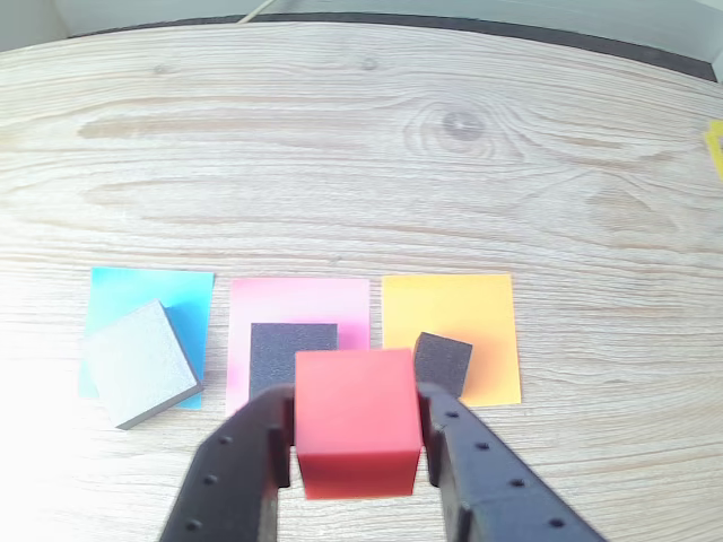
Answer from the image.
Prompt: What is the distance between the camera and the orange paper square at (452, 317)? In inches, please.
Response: 14.9 in

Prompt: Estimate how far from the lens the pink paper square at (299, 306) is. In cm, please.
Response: 37.6 cm

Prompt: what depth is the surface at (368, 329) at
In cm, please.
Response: 37.4 cm

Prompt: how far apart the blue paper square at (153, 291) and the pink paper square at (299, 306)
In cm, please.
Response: 14.2 cm

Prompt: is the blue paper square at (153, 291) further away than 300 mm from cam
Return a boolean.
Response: True

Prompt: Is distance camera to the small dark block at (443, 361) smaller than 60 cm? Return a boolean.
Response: True

